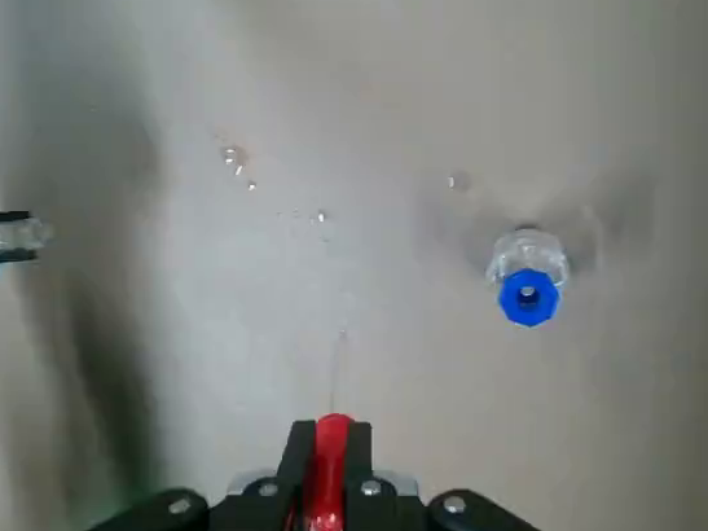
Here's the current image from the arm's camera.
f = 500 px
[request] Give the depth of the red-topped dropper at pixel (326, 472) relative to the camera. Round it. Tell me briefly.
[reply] It's about 14 cm away.
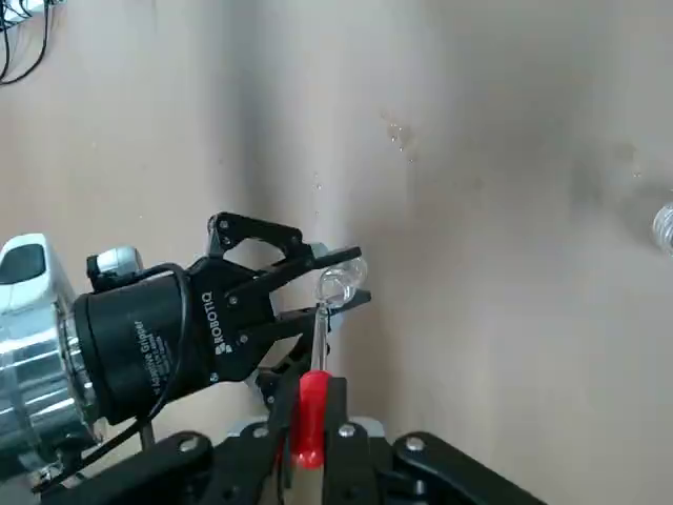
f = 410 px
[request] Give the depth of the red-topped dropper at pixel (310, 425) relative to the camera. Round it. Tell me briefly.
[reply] It's about 13 cm away.
